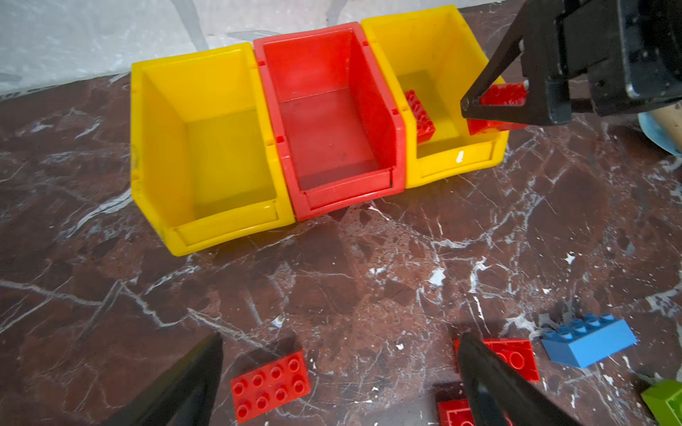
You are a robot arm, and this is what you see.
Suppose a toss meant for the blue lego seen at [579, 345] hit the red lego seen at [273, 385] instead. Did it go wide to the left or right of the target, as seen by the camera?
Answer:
left
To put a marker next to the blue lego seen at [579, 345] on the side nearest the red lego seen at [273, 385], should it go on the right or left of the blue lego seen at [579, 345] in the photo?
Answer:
left
